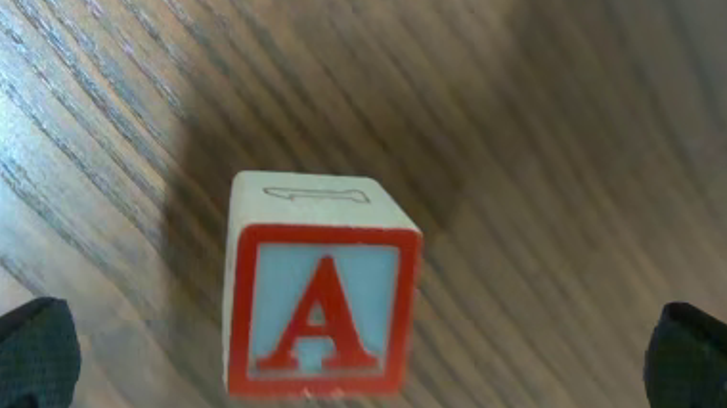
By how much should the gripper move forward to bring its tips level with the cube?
0.3 in in the pointing direction.

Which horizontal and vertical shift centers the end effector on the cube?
Move 0.2 in left and 0.5 in up.

